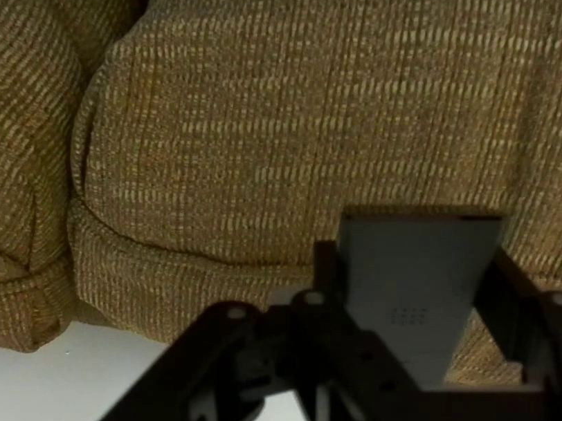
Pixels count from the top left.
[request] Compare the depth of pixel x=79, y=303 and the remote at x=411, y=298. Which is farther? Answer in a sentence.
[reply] Between the remote at x=411, y=298 and pixel x=79, y=303, the one that lies farther from the camera is pixel x=79, y=303.
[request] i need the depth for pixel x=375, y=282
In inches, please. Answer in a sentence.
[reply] Along the camera's viewing axis, pixel x=375, y=282 is 5.9 in out.
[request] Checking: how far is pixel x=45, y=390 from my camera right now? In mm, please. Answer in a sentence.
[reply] Pixel x=45, y=390 has a depth from the camera of 393 mm.
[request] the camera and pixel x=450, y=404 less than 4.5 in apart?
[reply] yes
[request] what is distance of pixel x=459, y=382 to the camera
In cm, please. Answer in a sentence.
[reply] Pixel x=459, y=382 appears at a camera distance of 30.8 cm.
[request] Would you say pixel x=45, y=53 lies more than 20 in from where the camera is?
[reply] no
